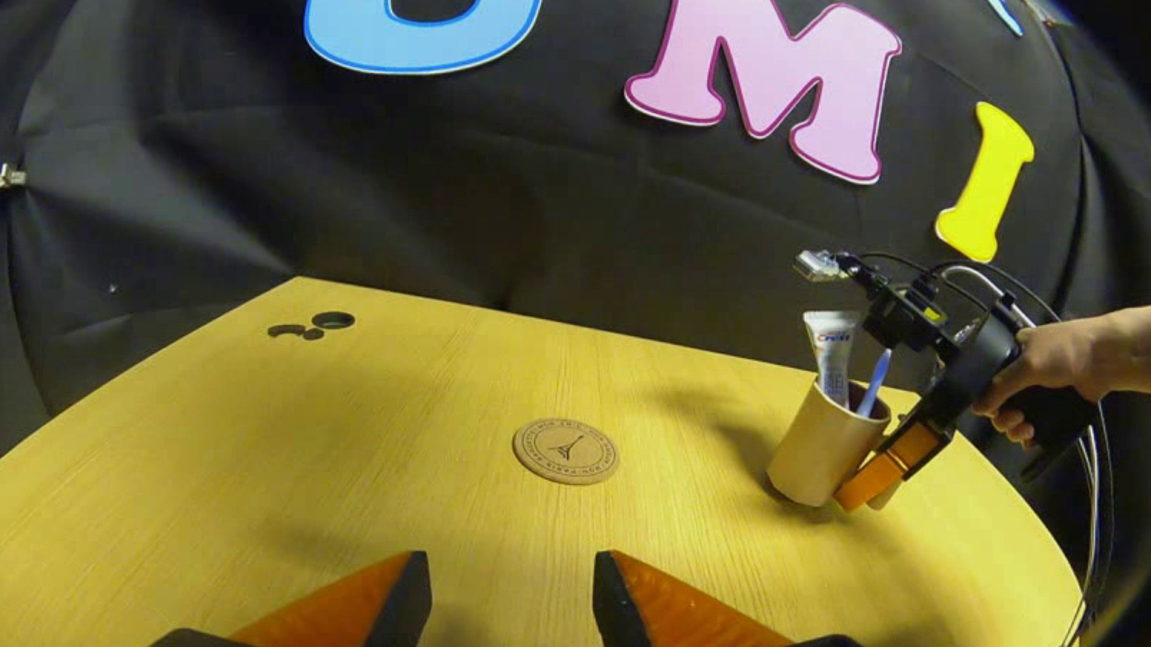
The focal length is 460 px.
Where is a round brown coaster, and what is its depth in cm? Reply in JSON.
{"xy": [564, 451], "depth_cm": 37.2}
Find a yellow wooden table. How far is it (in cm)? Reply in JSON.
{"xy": [251, 506], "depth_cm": 24.7}
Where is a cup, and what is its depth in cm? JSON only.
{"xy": [818, 448], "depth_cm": 30.9}
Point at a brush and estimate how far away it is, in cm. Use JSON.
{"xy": [875, 382], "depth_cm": 29.2}
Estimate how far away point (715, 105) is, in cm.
41.3
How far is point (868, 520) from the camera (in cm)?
31.4
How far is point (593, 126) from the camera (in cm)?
45.1
